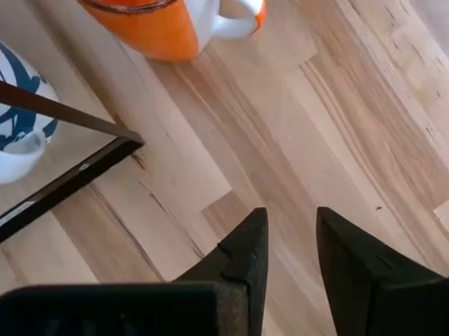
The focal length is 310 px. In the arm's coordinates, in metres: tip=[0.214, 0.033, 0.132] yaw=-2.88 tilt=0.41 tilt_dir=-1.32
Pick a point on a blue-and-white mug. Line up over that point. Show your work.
Blue-and-white mug: at (6, 131)
Where the gripper would land: (278, 200)
Gap right in the image ~ -0.145 m
Gap up in the image ~ 0.040 m
Image right, in the arm's axes = (cos(yaw), sin(yaw)) = (cos(-2.88), sin(-2.88)) = (-0.966, -0.259)
Image up, in the arm's axes = (-sin(yaw), cos(yaw)) = (0.259, -0.966)
Move = gap right * image right + gap up * image up = -0.145 * (-0.966, -0.259) + 0.040 * (0.259, -0.966) = (0.150, -0.001) m
Target = tip + move = (0.214, 0.033) + (0.150, -0.001) = (0.364, 0.032) m
Length of the move = sqrt(0.150**2 + (-0.001)**2) = 0.150 m
Lined up already (within 0.02 m)? 0.150 >= 0.02, so no
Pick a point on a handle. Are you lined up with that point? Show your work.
Handle: at (230, 28)
Where the gripper would land: (278, 200)
Gap right in the image ~ -0.037 m
Gap up in the image ~ 0.124 m
Image right, in the arm's axes = (cos(yaw), sin(yaw)) = (cos(-2.88), sin(-2.88)) = (-0.966, -0.259)
Image up, in the arm's axes = (-sin(yaw), cos(yaw)) = (0.259, -0.966)
Move = gap right * image right + gap up * image up = -0.037 * (-0.966, -0.259) + 0.124 * (0.259, -0.966) = (0.068, -0.110) m
Target = tip + move = (0.214, 0.033) + (0.068, -0.110) = (0.282, -0.077) m
Length of the move = sqrt(0.068**2 + (-0.110)**2) = 0.129 m
Lined up (within 0.02 m)? 0.129 >= 0.02, so no
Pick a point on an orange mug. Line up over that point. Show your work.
Orange mug: at (168, 28)
Where the gripper would land: (278, 200)
Gap right in the image ~ -0.068 m
Gap up in the image ~ 0.103 m
Image right, in the arm's axes = (cos(yaw), sin(yaw)) = (cos(-2.88), sin(-2.88)) = (-0.966, -0.259)
Image up, in the arm's axes = (-sin(yaw), cos(yaw)) = (0.259, -0.966)
Move = gap right * image right + gap up * image up = -0.068 * (-0.966, -0.259) + 0.103 * (0.259, -0.966) = (0.092, -0.082) m
Target = tip + move = (0.214, 0.033) + (0.092, -0.082) = (0.306, -0.049) m
Length of the move = sqrt(0.092**2 + (-0.082)**2) = 0.123 m
Lined up already (within 0.02 m)? 0.123 >= 0.02, so no
